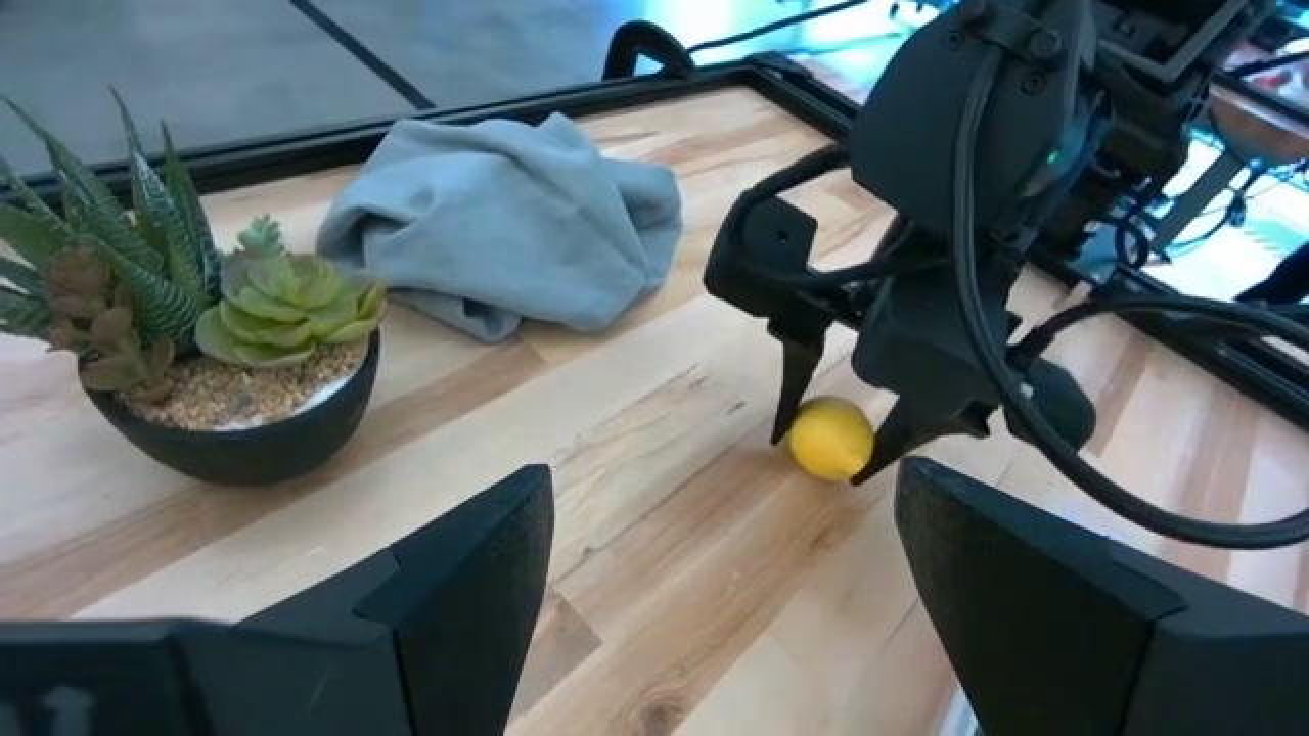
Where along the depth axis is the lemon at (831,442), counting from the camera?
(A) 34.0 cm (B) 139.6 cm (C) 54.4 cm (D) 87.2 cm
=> (A)
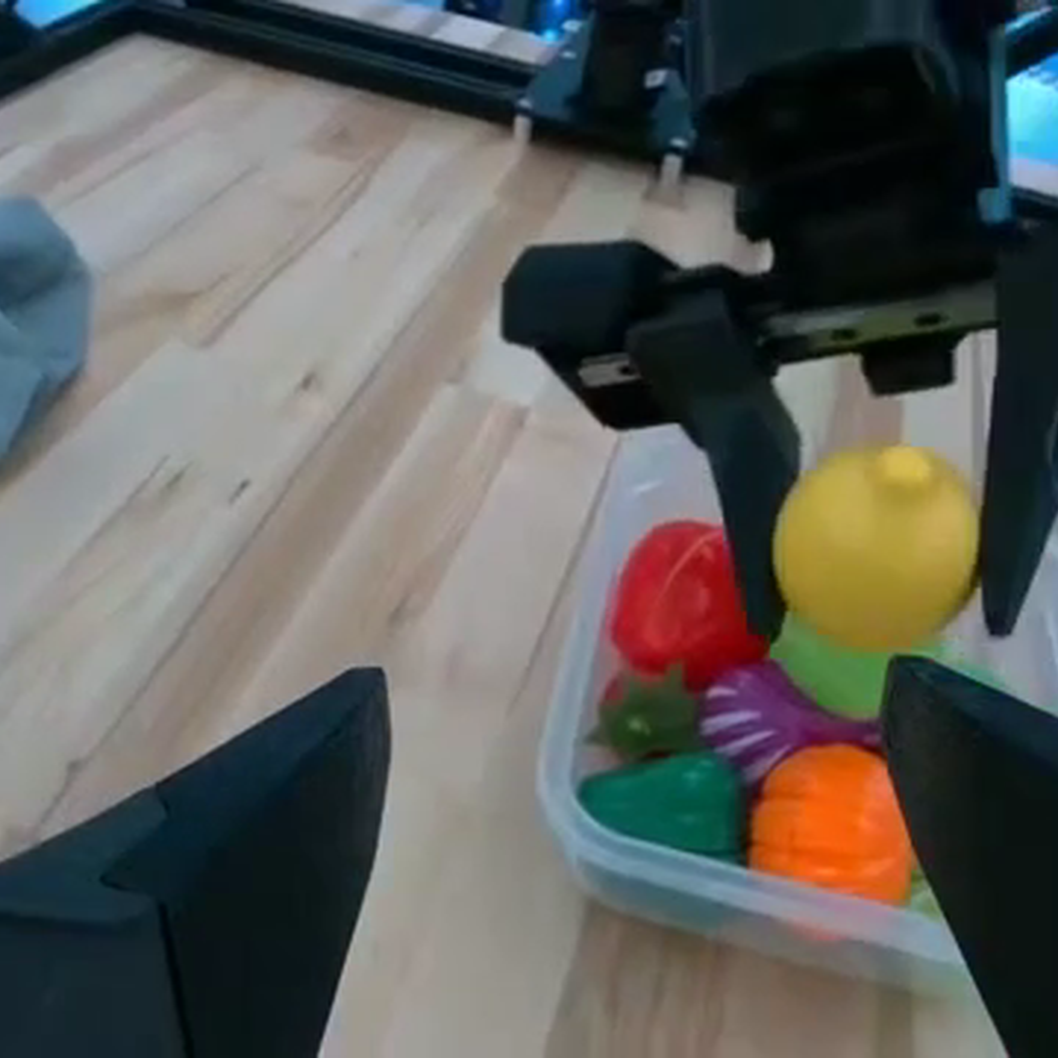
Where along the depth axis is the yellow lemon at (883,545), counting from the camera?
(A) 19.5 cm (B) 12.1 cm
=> (A)
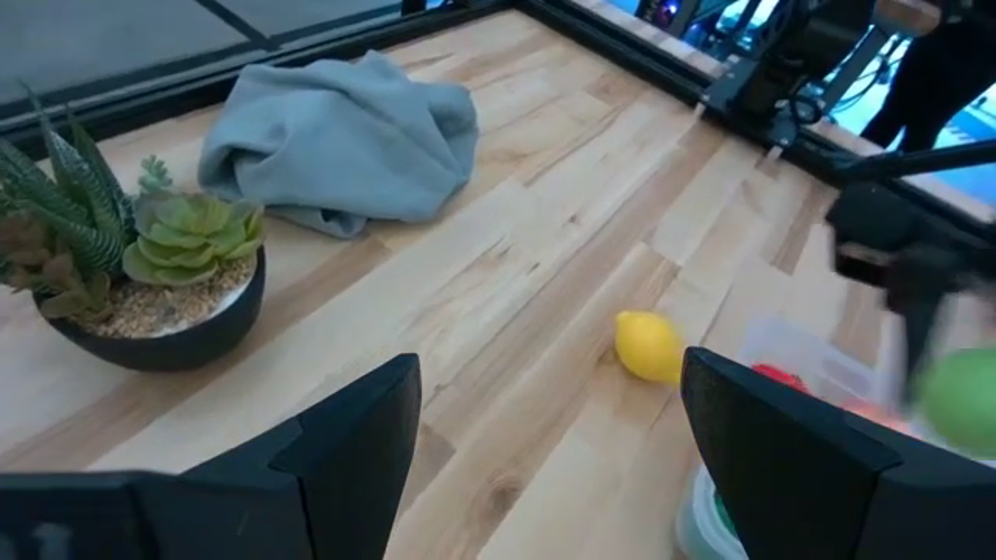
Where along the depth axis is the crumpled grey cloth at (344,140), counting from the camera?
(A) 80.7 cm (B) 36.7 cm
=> (B)
